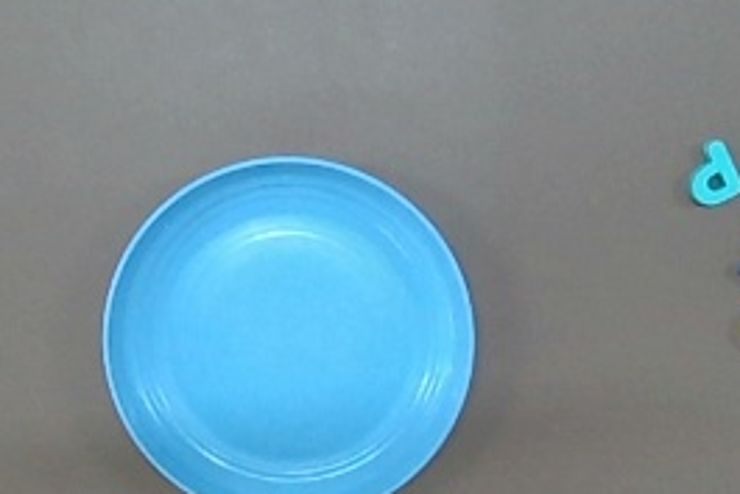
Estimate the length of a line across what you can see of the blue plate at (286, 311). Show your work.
Actual size ≈ 19.7 cm
Edges: (104, 339), (473, 339)
Size in pixels = 473 - 104 = 369 px
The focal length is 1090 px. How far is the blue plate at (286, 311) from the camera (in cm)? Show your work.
Distance from the camera = focal length × actual size / size in pixels = 1090 × 19.7 / 369 = 58.2 cm
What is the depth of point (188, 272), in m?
0.59
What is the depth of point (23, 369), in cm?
60.9
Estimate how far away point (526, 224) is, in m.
0.59
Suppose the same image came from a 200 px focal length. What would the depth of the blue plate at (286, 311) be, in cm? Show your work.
Distance from the camera = focal length × actual size / size in pixels = 200 × 19.7 / 369 = 10.7 cm
